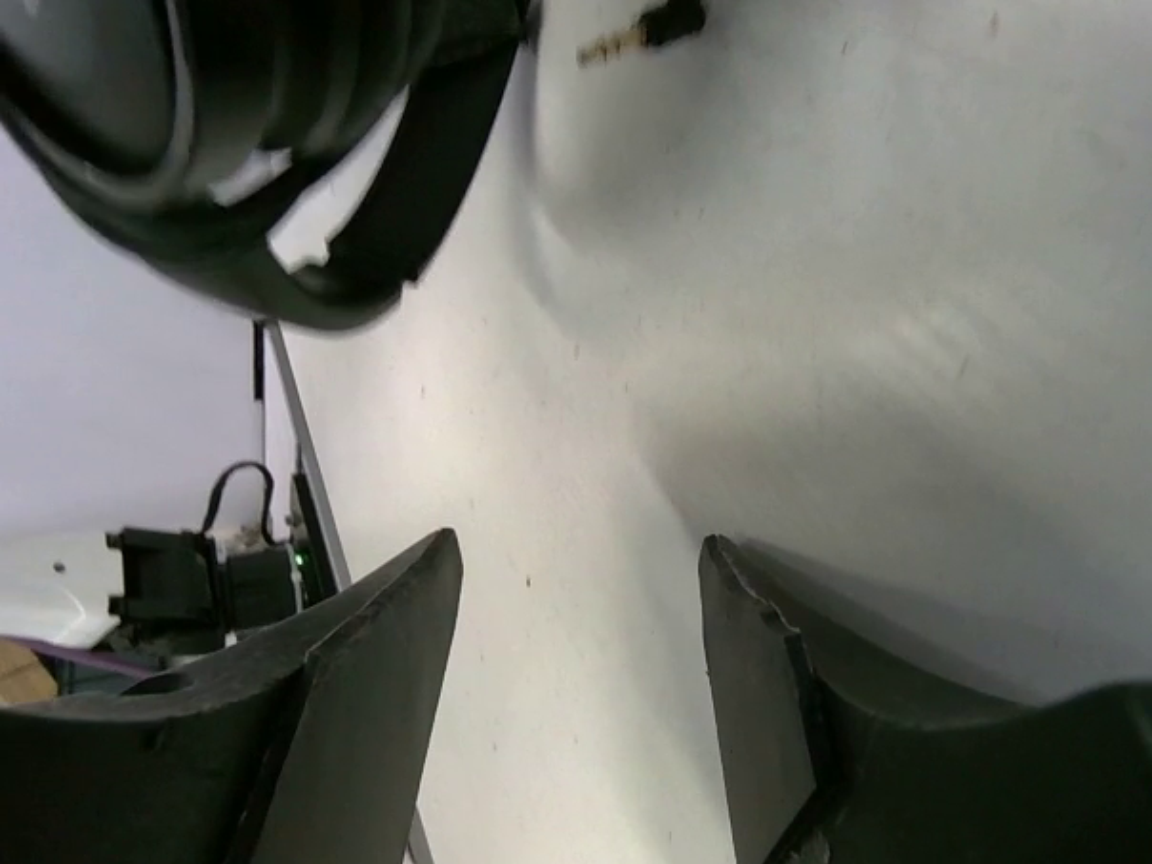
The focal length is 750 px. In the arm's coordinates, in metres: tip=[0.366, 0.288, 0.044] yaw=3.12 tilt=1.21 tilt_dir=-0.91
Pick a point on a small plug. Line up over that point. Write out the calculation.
Small plug: at (658, 37)
Going straight down, the gripper lands at: (679, 541)
Error right in the picture ≈ 0.002 m
Error up in the picture ≈ 0.103 m
Picture right, in the arm's axes = (cos(yaw), sin(yaw)) = (cos(3.12), sin(3.12)) = (-1.000, 0.022)
Picture up, in the arm's axes = (-sin(yaw), cos(yaw)) = (-0.022, -1.000)
Move = error right * picture right + error up * picture up = 0.002 * (-1.000, 0.022) + 0.103 * (-0.022, -1.000) = (-0.004, -0.103) m
Goal = tip + move = (0.366, 0.288) + (-0.004, -0.103) = (0.362, 0.185) m
Length of the move = sqrt((-0.004)^2 + (-0.103)^2) = 0.103 m
Already lined up (within 0.02 m)? 0.103 >= 0.02, so no
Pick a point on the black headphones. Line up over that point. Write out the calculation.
Black headphones: at (138, 103)
Going straight down, the gripper lands at: (679, 541)
Error right in the picture ≈ 0.015 m (measured in the arm's xy plane; from this camera angle, the point appears left of the landing spot)
Error up in the picture ≈ 0.066 m
Picture right, in the arm's axes = (cos(yaw), sin(yaw)) = (cos(3.12), sin(3.12)) = (-1.000, 0.022)
Picture up, in the arm's axes = (-sin(yaw), cos(yaw)) = (-0.022, -1.000)
Move = error right * picture right + error up * picture up = 0.015 * (-1.000, 0.022) + 0.066 * (-0.022, -1.000) = (-0.016, -0.066) m
Goal = tip + move = (0.366, 0.288) + (-0.016, -0.066) = (0.350, 0.222) m
Length of the move = sqrt((-0.016)^2 + (-0.066)^2) = 0.068 m
Already lined up (within 0.02 m)? 0.068 >= 0.02, so no
